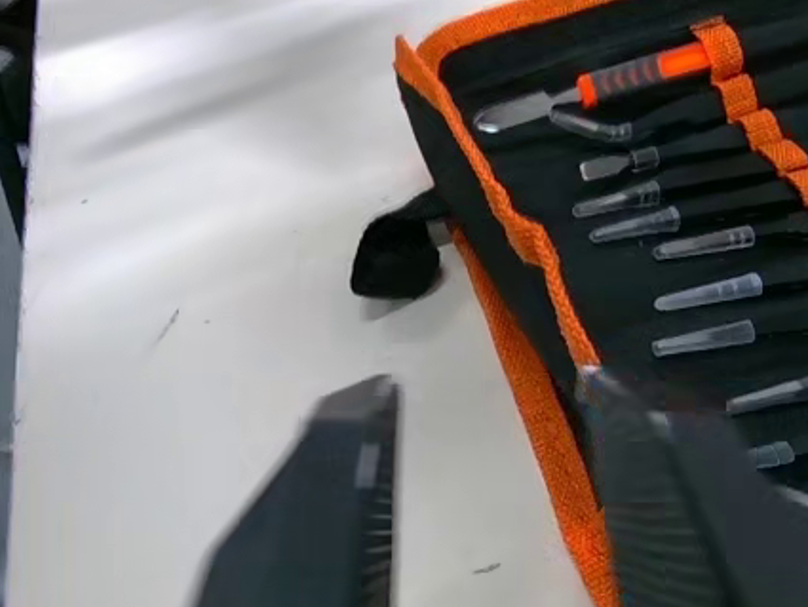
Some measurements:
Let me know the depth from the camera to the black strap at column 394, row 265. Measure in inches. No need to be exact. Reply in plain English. From the lens, the black strap at column 394, row 265 is about 8 inches away.
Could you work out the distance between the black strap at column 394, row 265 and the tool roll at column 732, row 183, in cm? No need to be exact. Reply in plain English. Measured point to point, the black strap at column 394, row 265 and the tool roll at column 732, row 183 are 10 centimetres apart.
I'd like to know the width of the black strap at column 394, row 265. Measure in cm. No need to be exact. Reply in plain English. For the black strap at column 394, row 265, the width is 2 centimetres.
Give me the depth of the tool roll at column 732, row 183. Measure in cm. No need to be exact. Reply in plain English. The camera sees the tool roll at column 732, row 183 at a depth of 21 centimetres.
